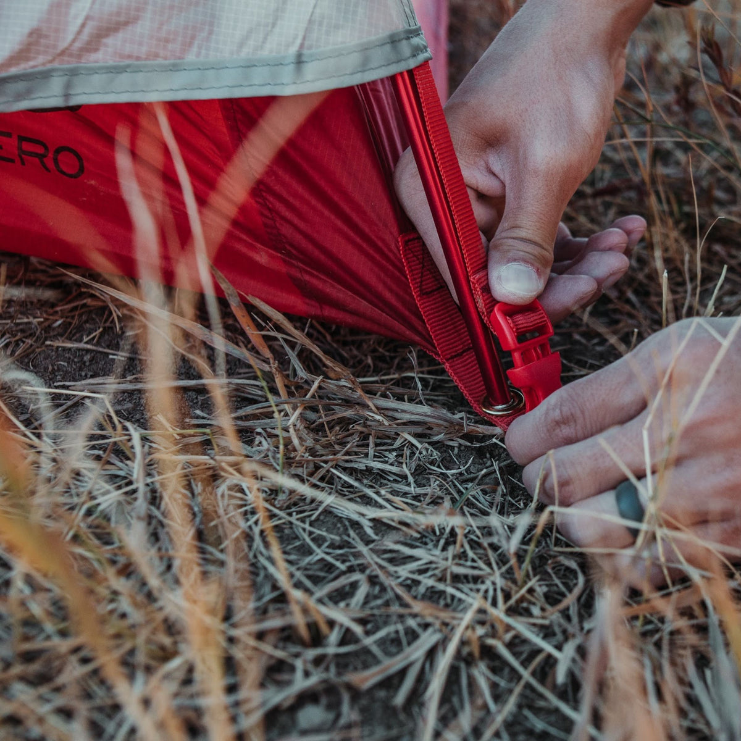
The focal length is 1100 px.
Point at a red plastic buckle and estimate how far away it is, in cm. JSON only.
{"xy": [528, 349], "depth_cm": 45.0}
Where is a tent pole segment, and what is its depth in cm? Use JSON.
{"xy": [452, 231], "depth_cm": 44.8}
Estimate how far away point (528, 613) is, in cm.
39.1
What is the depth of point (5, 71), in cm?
41.7
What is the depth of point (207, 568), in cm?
38.6
